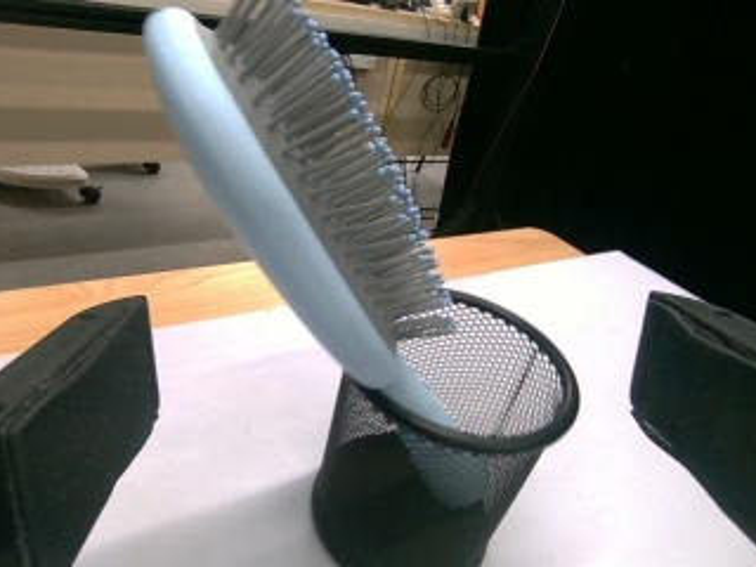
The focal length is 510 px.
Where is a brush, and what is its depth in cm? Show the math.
Position in the image: (272, 121)
Edges: (248, 252), (395, 168)
Apparent size = sqrt((395 - 248)^2 + (252 - 168)^2) = 169 px
Real size ≈ 3.8 cm
Distance from the camera = focal length * real size / apparent size = 510 * 3.8 / 169 = 11.5 cm
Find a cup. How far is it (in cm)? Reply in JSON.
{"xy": [494, 372], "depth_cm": 22.4}
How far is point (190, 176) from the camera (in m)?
2.047
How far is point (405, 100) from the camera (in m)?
1.555
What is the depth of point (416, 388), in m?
0.164
